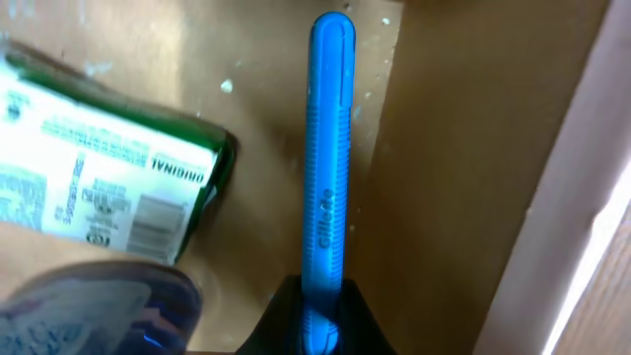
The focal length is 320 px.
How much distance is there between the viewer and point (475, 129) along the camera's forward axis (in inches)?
2.86

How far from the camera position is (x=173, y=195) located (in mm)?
111

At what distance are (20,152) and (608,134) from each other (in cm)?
14.3

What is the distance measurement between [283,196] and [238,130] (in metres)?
0.035

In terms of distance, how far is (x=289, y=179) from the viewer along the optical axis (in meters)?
0.142

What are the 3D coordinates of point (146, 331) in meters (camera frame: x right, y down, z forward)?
(-0.064, 0.057, 0.119)

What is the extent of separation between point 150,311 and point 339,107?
0.114 m

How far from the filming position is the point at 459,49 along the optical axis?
8.3cm

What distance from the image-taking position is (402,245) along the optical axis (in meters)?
0.106

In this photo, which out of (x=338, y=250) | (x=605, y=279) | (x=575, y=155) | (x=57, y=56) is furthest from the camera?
(x=605, y=279)

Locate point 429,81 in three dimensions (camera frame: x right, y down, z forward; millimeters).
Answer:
(35, -30, 99)

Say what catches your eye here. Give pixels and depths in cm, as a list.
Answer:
- green-and-white packet [104, 187]: 10.6 cm
- blue handle [327, 148]: 7.1 cm

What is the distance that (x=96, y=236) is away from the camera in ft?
0.370

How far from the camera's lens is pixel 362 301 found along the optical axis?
0.249ft

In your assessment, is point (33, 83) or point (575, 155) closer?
point (575, 155)

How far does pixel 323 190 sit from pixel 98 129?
7.7 cm

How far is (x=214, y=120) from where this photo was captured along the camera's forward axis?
12.9 centimetres

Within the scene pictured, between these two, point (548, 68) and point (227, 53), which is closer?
point (548, 68)
